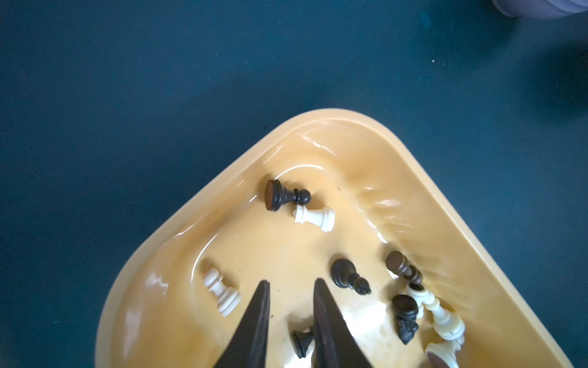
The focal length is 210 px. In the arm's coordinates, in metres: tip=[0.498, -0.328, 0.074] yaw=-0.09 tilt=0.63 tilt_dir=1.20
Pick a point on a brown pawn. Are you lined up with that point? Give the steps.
Brown pawn: pixel (397, 262)
Where the gripper would land if lowered vertically: (277, 265)
Offset right in the image ~ 0.091 m
Offset up in the image ~ -0.002 m
Image right, in the arm's axes = (cos(yaw), sin(yaw)) = (cos(-0.09), sin(-0.09)) = (0.996, -0.090)
Image up, in the arm's axes = (-sin(yaw), cos(yaw)) = (0.090, 0.996)
Move = offset right * image right + offset up * image up = 0.091 * (0.996, -0.090) + (-0.002) * (0.090, 0.996) = (0.090, -0.010) m
Goal = tip + move = (0.498, -0.328) + (0.090, -0.010) = (0.588, -0.338) m
Distance to move = sqrt(0.090**2 + (-0.010)**2) = 0.091 m
Lined up (within 0.02 m)? 0.091 >= 0.02, so no
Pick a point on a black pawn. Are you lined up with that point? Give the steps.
Black pawn: pixel (346, 277)
Where the gripper would land if lowered vertically: (277, 265)
Offset right in the image ~ 0.048 m
Offset up in the image ~ -0.009 m
Image right, in the arm's axes = (cos(yaw), sin(yaw)) = (cos(-0.09), sin(-0.09)) = (0.996, -0.090)
Image up, in the arm's axes = (-sin(yaw), cos(yaw)) = (0.090, 0.996)
Move = offset right * image right + offset up * image up = 0.048 * (0.996, -0.090) + (-0.009) * (0.090, 0.996) = (0.047, -0.013) m
Goal = tip + move = (0.498, -0.328) + (0.047, -0.013) = (0.545, -0.341) m
Distance to move = sqrt(0.047**2 + (-0.013)**2) = 0.049 m
Lined up (within 0.02 m)? 0.049 >= 0.02, so no
